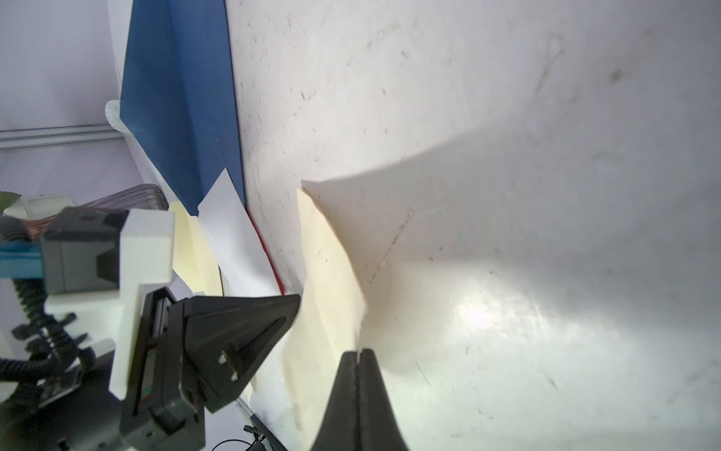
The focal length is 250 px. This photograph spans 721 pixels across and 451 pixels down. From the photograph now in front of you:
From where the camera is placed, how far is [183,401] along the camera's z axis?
5.22 inches

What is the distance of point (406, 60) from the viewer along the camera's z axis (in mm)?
92

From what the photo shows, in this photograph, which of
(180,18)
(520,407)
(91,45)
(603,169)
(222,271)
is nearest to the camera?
(603,169)

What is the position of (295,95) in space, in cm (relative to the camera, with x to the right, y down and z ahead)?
(-3.3, -6.4, 13.9)

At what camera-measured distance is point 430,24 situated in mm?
83

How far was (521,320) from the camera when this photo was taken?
9.3cm

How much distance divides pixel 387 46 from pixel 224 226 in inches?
10.34

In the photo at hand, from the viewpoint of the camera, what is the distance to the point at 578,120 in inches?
2.60

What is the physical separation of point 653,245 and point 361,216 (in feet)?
0.331

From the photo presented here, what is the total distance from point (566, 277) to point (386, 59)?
3.67 inches

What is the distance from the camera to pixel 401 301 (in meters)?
0.133

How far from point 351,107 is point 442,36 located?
46 millimetres

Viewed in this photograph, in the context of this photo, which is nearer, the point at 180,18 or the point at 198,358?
the point at 198,358

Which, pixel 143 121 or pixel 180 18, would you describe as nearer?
pixel 180 18

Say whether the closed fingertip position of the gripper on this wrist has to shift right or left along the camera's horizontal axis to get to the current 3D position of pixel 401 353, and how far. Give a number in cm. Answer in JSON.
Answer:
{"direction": "right", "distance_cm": 2.6}

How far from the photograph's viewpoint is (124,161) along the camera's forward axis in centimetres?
68.4

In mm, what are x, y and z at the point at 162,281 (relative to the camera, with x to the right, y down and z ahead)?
(-102, 30, 133)

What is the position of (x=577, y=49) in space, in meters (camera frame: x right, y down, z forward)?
(0.055, -0.039, 0.062)

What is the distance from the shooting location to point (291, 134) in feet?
0.500

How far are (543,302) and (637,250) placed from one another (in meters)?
0.029

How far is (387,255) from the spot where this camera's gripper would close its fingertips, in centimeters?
5.1

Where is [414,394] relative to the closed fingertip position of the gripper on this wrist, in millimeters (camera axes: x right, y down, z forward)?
(34, 46, 55)

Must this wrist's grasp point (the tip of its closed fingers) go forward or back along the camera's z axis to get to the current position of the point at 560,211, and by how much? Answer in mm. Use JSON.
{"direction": "back", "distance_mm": 20}

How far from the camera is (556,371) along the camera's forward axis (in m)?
0.090

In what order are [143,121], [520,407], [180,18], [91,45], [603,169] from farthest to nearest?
[91,45] → [143,121] → [180,18] → [520,407] → [603,169]

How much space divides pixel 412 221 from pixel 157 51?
0.917 feet

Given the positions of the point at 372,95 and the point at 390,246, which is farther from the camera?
the point at 390,246
